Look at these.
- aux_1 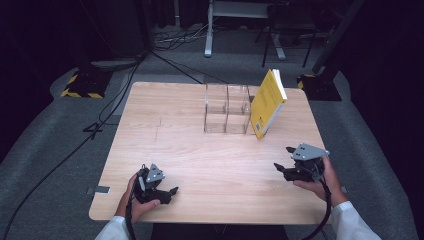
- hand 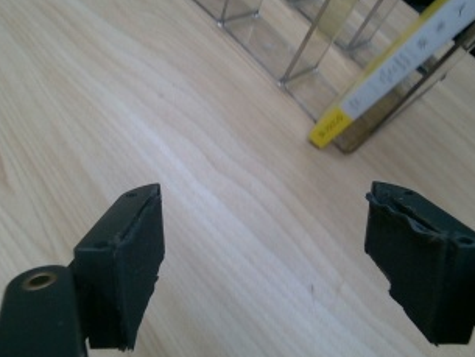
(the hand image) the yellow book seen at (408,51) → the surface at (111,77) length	19.5 centimetres.
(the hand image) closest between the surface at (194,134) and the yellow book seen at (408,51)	The yellow book seen at (408,51).
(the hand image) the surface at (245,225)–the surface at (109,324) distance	14.7 centimetres.
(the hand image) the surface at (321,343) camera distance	18.8 centimetres.
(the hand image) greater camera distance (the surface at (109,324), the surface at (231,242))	The surface at (231,242).
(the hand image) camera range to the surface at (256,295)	19.1 centimetres.
